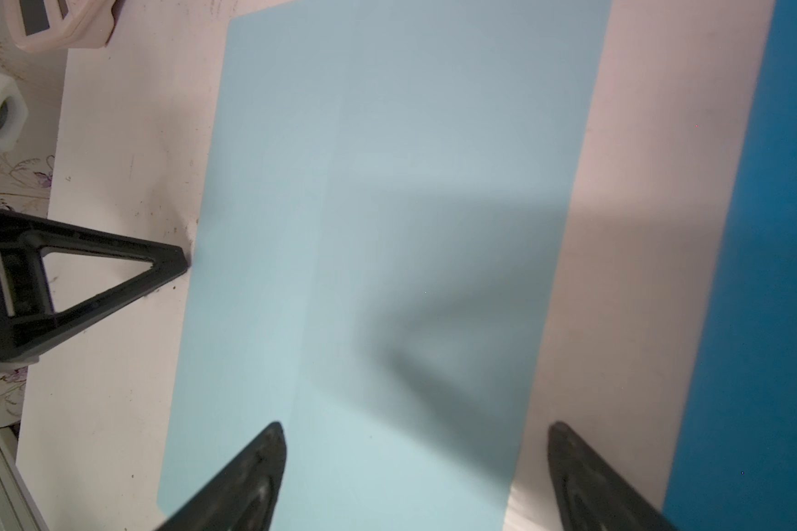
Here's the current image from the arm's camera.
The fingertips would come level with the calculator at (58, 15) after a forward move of 10.2 inches.
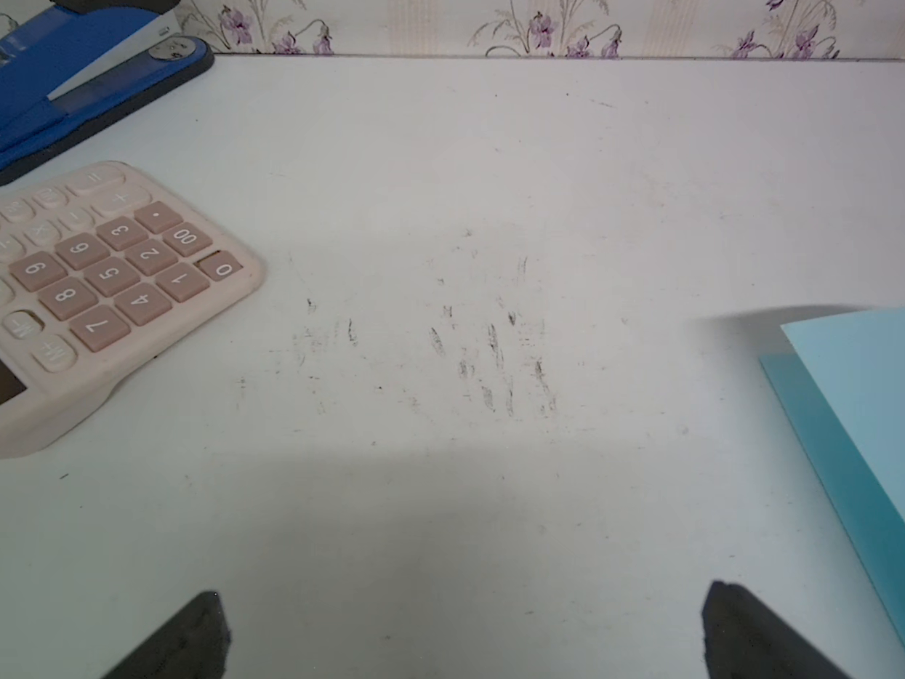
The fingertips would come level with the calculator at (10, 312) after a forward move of 4.5 inches.
